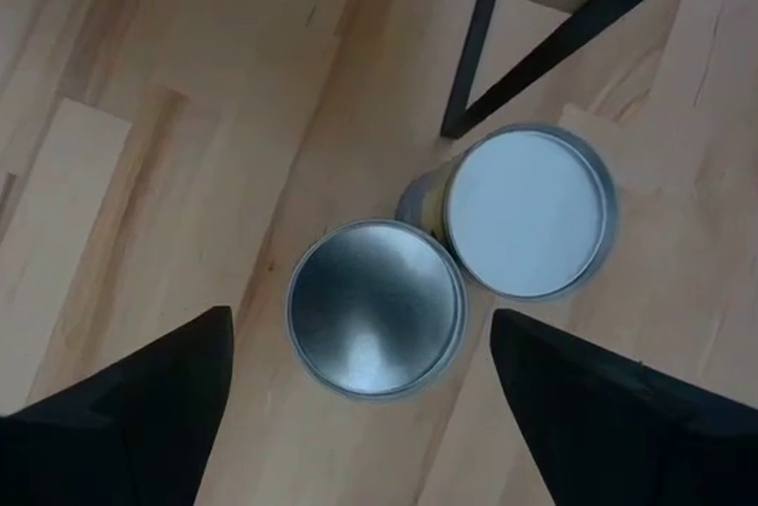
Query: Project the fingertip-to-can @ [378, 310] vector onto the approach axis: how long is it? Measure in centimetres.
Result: 6.0
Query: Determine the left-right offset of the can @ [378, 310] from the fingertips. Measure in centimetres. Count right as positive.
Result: 0.8
